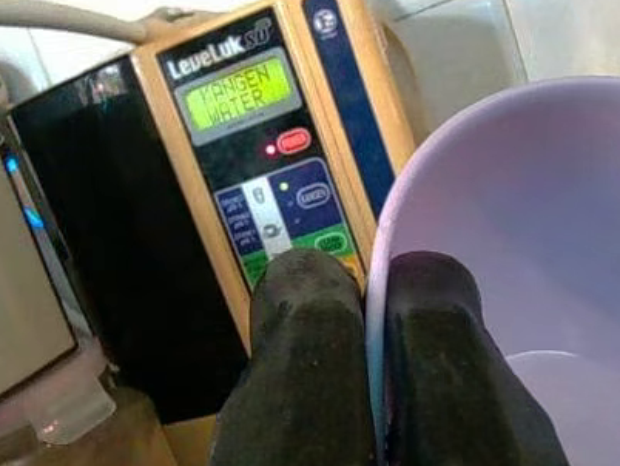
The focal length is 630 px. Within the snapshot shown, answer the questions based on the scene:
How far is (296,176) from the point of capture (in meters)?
0.355

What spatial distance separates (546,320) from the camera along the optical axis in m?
0.147

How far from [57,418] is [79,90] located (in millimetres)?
191

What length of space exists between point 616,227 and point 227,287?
0.261 metres

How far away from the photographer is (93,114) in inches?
14.56

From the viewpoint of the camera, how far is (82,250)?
15.28 inches

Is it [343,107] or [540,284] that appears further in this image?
[343,107]

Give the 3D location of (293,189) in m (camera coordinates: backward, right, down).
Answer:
(-0.356, -0.009, -0.025)

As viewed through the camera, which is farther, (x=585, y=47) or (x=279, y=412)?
(x=585, y=47)

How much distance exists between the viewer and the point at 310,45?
1.118 ft

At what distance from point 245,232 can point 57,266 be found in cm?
12.7

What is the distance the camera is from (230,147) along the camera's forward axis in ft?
1.174

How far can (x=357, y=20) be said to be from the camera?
33.6 cm

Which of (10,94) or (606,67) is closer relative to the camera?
(606,67)

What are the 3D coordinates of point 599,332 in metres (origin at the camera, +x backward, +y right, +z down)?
(-0.149, 0.070, 0.024)

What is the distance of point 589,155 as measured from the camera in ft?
0.443

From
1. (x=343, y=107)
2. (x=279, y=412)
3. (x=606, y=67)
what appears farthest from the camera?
(x=606, y=67)

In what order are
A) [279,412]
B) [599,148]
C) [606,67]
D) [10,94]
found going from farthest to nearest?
1. [10,94]
2. [606,67]
3. [599,148]
4. [279,412]

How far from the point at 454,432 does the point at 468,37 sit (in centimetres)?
47.4

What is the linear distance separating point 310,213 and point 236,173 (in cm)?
4.9

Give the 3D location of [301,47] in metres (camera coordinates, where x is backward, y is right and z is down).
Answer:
(-0.342, -0.005, -0.101)

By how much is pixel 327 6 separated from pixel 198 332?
0.204m

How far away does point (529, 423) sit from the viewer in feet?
0.200
